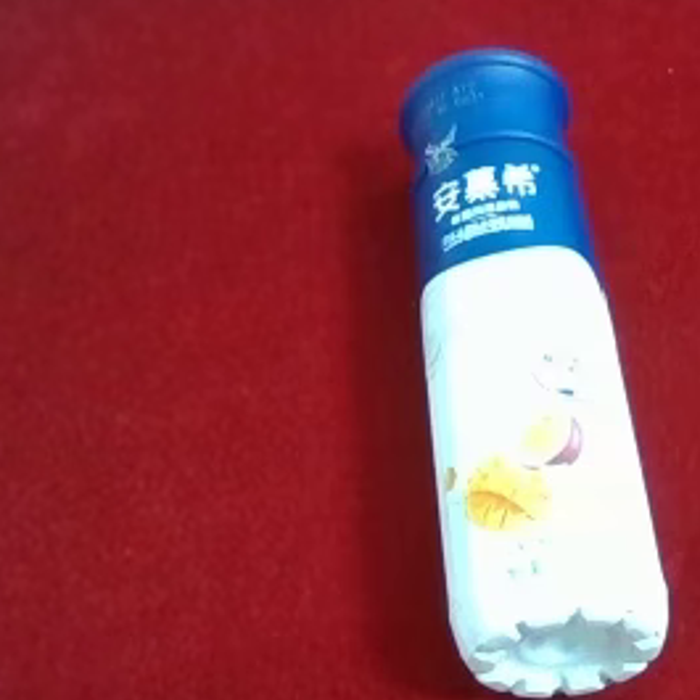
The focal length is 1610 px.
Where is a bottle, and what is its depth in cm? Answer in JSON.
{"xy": [553, 569], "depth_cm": 35.2}
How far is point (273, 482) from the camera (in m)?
0.418
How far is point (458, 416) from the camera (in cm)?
37.9
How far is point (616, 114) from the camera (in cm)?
49.0
